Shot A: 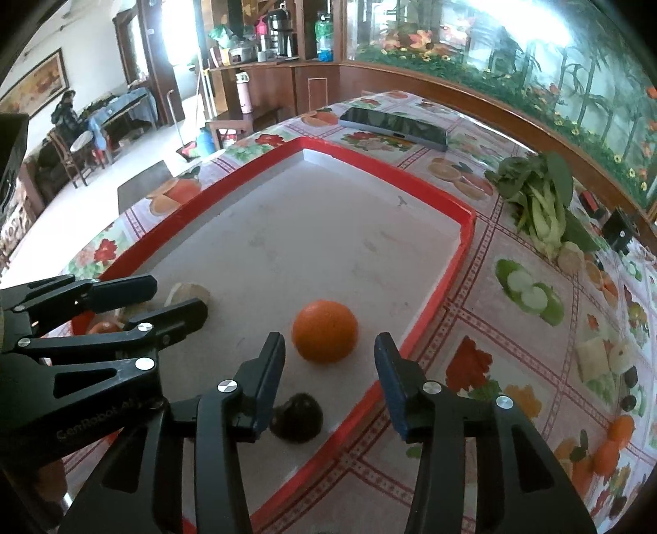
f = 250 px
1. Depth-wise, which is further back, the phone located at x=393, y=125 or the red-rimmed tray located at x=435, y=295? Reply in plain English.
Seen from the camera, of the phone located at x=393, y=125 and the red-rimmed tray located at x=435, y=295 the further one is the phone.
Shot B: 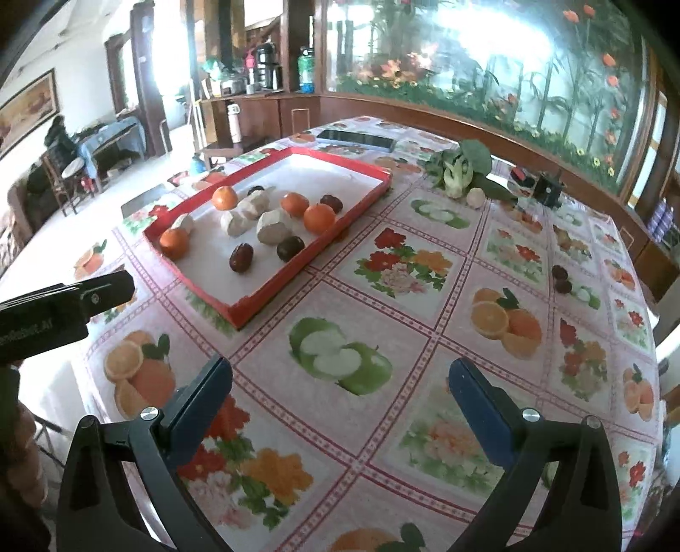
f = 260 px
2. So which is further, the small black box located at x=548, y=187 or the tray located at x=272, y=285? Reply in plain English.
Between the small black box located at x=548, y=187 and the tray located at x=272, y=285, the object deeper in the scene is the small black box.
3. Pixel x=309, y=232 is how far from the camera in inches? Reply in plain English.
The image puts pixel x=309, y=232 at a depth of 11.5 inches.
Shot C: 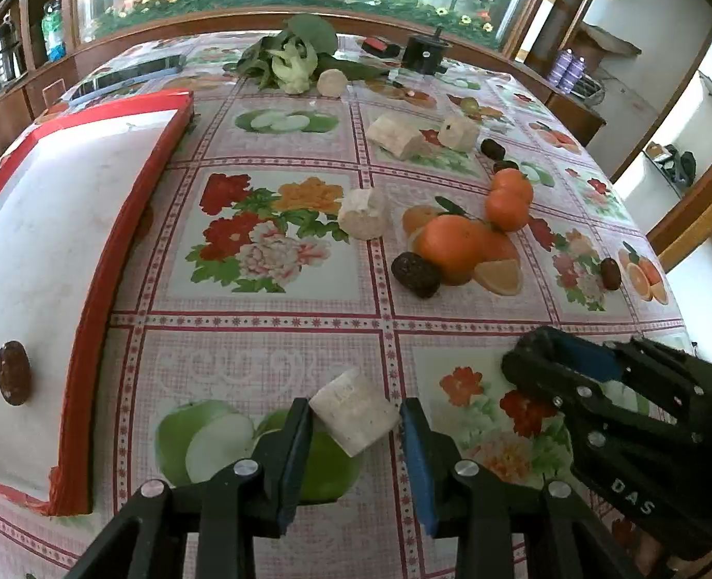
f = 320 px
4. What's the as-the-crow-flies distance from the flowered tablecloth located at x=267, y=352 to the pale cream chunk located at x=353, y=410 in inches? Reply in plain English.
The estimated distance from the pale cream chunk located at x=353, y=410 to the flowered tablecloth located at x=267, y=352 is 2.0 inches.
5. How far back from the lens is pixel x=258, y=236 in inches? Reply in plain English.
Pixel x=258, y=236 sits 6.6 inches from the camera.
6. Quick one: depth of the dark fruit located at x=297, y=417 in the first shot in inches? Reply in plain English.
In camera coordinates, the dark fruit located at x=297, y=417 in the first shot has a depth of 4.2 inches.
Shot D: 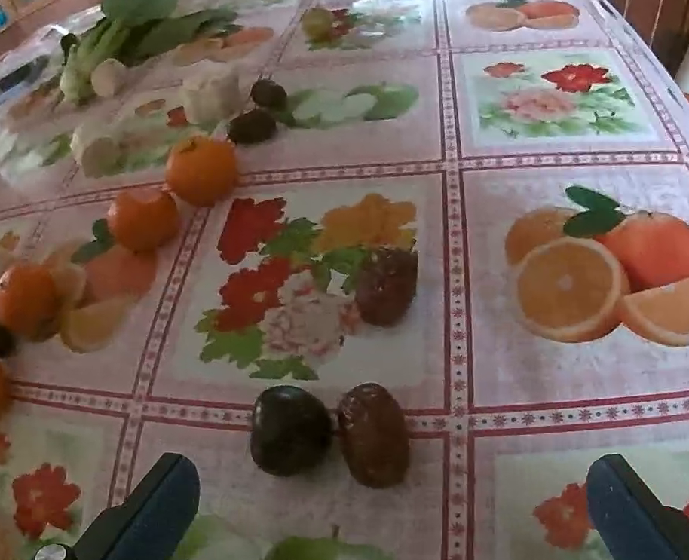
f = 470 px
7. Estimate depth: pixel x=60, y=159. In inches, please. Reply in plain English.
The depth of pixel x=60, y=159 is 11.4 inches.
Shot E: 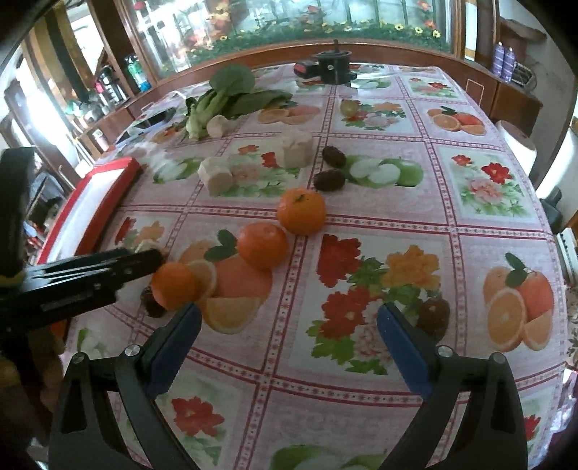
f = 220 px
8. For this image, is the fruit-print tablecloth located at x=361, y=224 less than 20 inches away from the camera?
Yes
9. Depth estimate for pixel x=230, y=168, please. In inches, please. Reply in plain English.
Pixel x=230, y=168 has a depth from the camera of 9.0 inches.
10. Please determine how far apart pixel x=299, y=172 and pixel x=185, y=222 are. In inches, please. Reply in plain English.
Measured point to point, pixel x=299, y=172 and pixel x=185, y=222 are 4.7 inches apart.
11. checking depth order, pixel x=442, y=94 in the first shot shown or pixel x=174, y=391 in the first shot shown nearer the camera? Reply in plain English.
Looking at pixel x=442, y=94 in the first shot shown and pixel x=174, y=391 in the first shot shown, what sits nearer the lens is pixel x=174, y=391 in the first shot shown.
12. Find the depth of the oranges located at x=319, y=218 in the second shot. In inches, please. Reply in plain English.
Along the camera's viewing axis, the oranges located at x=319, y=218 in the second shot is 11.0 inches out.
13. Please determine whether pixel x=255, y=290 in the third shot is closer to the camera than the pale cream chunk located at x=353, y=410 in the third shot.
No
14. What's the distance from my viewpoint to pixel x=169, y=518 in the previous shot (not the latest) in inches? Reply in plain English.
Looking through the camera, pixel x=169, y=518 in the previous shot (not the latest) is about 3.5 inches away.
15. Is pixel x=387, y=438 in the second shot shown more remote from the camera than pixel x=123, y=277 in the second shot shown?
Yes
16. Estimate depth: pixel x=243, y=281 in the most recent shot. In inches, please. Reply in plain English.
The range from the camera to pixel x=243, y=281 in the most recent shot is 6.2 inches.
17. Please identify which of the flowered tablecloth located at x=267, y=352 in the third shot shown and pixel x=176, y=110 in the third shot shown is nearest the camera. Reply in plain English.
Looking at the flowered tablecloth located at x=267, y=352 in the third shot shown and pixel x=176, y=110 in the third shot shown, what sits nearer the lens is the flowered tablecloth located at x=267, y=352 in the third shot shown.
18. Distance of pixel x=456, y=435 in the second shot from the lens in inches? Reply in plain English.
The range from the camera to pixel x=456, y=435 in the second shot is 6.0 inches.
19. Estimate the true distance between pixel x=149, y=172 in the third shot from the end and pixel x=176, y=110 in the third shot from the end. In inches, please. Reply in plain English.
The distance separating pixel x=149, y=172 in the third shot from the end and pixel x=176, y=110 in the third shot from the end is roughly 4.6 inches.
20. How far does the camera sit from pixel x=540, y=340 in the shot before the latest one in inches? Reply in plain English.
Pixel x=540, y=340 in the shot before the latest one is at a depth of 5.8 inches.
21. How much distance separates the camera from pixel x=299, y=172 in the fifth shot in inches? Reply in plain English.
The camera is separated from pixel x=299, y=172 in the fifth shot by 8.1 inches.
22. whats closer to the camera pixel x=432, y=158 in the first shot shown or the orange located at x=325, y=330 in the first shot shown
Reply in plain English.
Checking pixel x=432, y=158 in the first shot shown against the orange located at x=325, y=330 in the first shot shown, the one with less depth is the orange located at x=325, y=330 in the first shot shown.
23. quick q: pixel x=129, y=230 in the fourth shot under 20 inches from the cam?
Yes
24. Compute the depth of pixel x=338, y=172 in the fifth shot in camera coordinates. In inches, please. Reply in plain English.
The distance between the lens and pixel x=338, y=172 in the fifth shot is 6.9 inches.
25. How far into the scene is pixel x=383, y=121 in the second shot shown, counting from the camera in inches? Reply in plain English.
The distance from the camera to pixel x=383, y=121 in the second shot shown is 25.2 inches.
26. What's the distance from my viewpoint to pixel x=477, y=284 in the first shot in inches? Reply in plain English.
Measured from the camera, pixel x=477, y=284 in the first shot is 6.8 inches away.
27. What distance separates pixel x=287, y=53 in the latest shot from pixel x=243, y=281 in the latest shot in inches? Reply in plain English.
The Euclidean distance from pixel x=287, y=53 in the latest shot to pixel x=243, y=281 in the latest shot measures 46.1 inches.
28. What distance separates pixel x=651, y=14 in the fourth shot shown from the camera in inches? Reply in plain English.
The camera sees pixel x=651, y=14 in the fourth shot shown at a depth of 36.2 inches.
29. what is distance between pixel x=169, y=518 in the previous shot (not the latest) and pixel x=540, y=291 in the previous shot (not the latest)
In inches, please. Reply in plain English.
Taking depth into account, pixel x=169, y=518 in the previous shot (not the latest) and pixel x=540, y=291 in the previous shot (not the latest) are 5.6 inches apart.
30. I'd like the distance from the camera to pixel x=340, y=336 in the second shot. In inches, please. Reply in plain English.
The distance between the lens and pixel x=340, y=336 in the second shot is 8.3 inches.
